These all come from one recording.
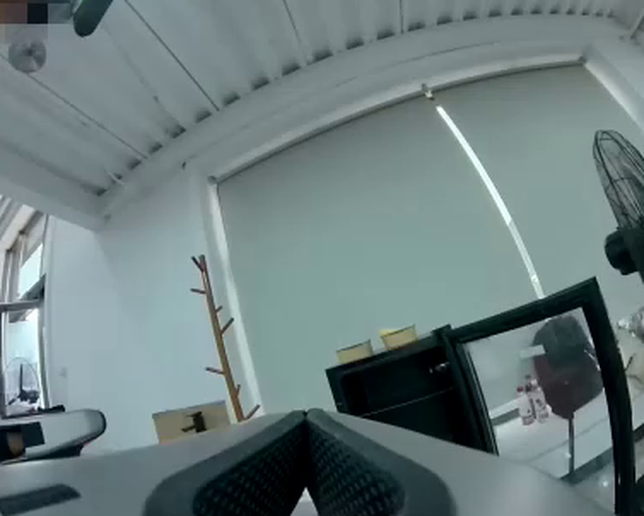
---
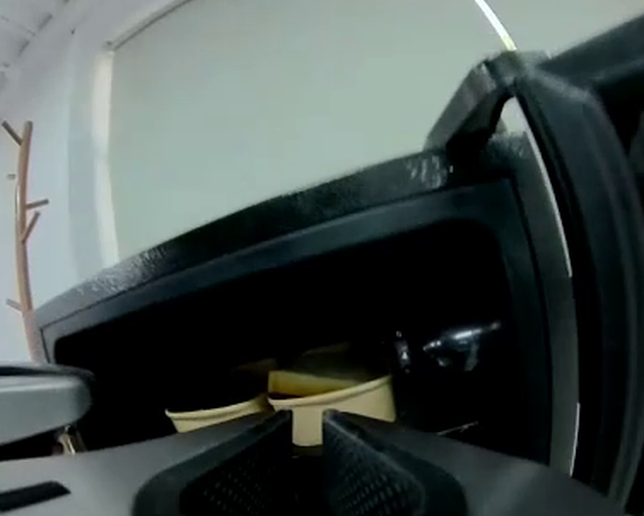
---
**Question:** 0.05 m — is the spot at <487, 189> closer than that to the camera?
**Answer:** no

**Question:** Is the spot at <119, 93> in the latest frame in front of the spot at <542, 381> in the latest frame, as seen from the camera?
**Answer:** no

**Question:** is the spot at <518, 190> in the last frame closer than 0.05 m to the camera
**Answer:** no

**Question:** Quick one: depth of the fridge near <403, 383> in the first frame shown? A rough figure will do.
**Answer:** 0.7 m

